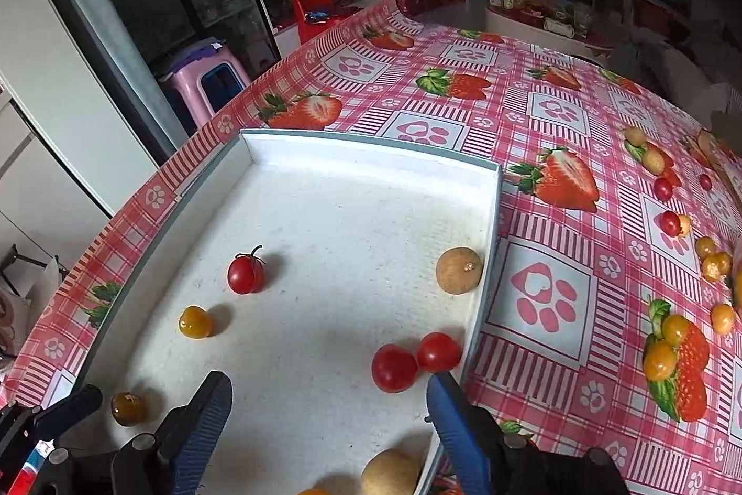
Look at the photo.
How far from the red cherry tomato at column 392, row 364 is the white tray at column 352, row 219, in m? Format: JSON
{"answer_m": 0.107}

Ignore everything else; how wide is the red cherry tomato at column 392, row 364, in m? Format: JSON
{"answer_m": 0.023}

